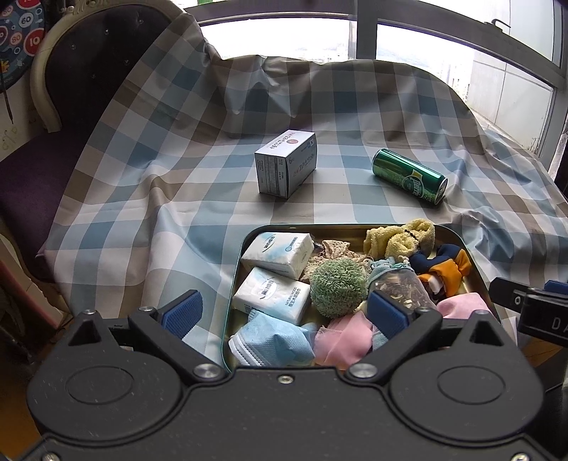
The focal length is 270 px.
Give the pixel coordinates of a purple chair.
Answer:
(53, 141)

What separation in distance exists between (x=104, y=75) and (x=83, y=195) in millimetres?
354

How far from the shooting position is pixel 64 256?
14.04 inches

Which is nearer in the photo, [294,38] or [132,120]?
[132,120]

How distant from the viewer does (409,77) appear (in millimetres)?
623

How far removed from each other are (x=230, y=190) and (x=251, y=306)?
252 mm

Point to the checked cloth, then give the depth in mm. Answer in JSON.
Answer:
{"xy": [159, 177], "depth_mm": 492}

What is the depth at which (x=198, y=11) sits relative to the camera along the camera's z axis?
0.649 metres

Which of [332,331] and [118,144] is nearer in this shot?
[332,331]

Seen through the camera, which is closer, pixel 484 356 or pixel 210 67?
pixel 484 356

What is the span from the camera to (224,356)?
0.746 ft

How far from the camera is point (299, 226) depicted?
350 mm

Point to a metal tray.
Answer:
(236, 262)

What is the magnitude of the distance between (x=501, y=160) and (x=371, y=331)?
0.657 m

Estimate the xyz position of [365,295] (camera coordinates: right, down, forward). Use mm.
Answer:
(79, 64, 253)

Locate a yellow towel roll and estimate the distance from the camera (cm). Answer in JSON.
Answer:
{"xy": [405, 235], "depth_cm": 31.1}

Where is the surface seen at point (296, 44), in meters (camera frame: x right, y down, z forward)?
(0.037, -0.686, 0.795)

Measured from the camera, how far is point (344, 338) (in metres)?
0.227

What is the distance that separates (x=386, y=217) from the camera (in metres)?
0.395

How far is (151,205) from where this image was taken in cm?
41.0

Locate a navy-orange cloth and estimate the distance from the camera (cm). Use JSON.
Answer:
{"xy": [443, 266], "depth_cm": 25.6}

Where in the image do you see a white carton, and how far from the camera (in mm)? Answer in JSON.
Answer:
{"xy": [285, 168], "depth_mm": 400}

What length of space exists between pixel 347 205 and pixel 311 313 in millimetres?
204
